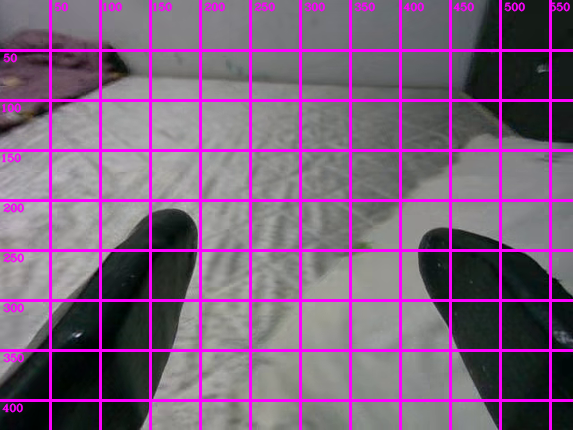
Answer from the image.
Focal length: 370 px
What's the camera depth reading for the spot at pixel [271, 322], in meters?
0.426

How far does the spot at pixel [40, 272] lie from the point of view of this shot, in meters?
0.489

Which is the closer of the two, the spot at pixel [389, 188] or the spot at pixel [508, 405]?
spot at pixel [508, 405]

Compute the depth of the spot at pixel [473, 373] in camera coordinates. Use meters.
0.081

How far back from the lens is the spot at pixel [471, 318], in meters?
0.080

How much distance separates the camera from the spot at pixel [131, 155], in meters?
0.799

